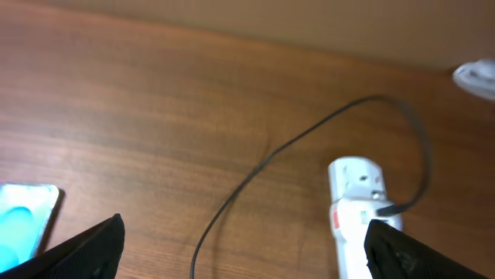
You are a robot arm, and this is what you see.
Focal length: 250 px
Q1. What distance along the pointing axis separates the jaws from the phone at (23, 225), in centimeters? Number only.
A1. 14.4

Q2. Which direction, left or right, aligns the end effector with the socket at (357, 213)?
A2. right

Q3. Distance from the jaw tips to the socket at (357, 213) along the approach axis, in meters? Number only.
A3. 0.140

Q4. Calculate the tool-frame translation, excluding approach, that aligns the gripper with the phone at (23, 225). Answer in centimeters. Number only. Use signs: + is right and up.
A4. (-25.5, -13.8)

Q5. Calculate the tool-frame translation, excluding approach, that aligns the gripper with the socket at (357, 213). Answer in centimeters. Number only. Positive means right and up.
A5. (12.0, -11.4)

